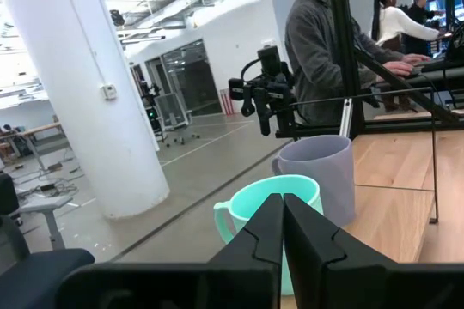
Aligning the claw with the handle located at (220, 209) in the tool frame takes 0.046 m to the left and 0.075 m down.
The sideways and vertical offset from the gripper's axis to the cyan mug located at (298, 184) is 0.026 m to the right and 0.065 m down.
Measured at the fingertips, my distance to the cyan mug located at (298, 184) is 0.163 m.
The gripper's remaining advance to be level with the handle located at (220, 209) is 0.119 m.
